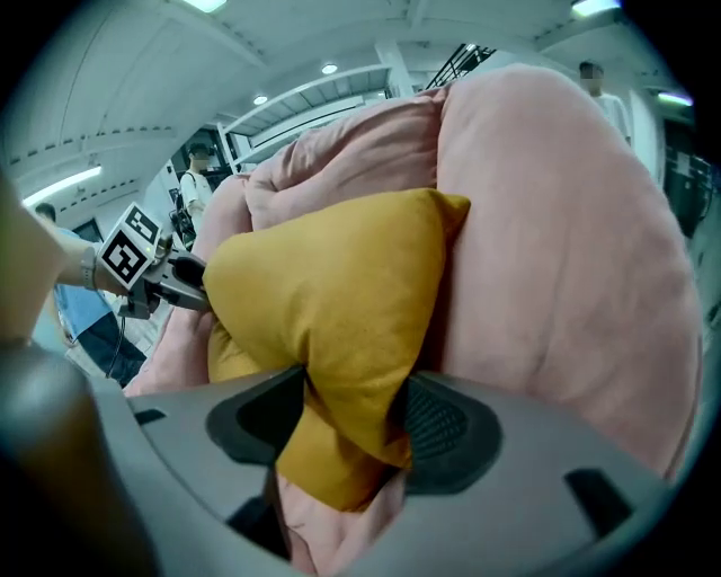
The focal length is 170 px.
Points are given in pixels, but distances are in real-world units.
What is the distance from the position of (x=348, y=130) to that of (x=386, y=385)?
242 mm

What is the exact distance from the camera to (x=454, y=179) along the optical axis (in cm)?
10.9

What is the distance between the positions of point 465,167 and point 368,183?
0.098 m

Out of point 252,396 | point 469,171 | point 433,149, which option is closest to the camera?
point 252,396

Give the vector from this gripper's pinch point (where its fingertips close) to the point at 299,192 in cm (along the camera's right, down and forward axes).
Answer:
(-6.7, -18.3, 10.2)

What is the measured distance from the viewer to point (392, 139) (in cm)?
14.1

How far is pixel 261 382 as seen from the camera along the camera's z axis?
64 millimetres

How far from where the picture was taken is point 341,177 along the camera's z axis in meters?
0.173

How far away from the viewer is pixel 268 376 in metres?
0.070

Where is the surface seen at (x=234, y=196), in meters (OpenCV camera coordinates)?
(-0.265, -0.203, 0.308)

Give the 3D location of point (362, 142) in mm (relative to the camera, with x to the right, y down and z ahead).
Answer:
(9, -158, 152)

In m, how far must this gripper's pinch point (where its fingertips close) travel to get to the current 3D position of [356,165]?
0.195

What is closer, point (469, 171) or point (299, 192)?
point (469, 171)

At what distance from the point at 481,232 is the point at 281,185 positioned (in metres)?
0.266

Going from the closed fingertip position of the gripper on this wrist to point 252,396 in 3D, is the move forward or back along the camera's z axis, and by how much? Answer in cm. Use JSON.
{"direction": "back", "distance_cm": 5.5}

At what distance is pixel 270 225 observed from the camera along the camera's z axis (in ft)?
0.846

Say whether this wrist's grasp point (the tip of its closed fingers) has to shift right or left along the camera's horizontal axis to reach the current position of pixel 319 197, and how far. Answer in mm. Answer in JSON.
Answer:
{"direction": "left", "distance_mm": 35}

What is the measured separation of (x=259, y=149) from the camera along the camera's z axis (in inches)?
55.55

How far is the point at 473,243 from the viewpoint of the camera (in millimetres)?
90

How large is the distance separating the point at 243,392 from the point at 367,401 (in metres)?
0.056

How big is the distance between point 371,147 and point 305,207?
0.109 metres

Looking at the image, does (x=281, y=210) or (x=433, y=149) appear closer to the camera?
(x=433, y=149)

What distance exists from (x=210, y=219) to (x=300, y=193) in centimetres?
26.7

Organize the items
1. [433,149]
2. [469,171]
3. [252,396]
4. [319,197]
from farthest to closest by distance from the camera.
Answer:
[319,197] → [433,149] → [469,171] → [252,396]

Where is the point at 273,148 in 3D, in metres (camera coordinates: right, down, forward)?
(-0.912, -1.583, 1.503)

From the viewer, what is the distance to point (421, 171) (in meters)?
0.146
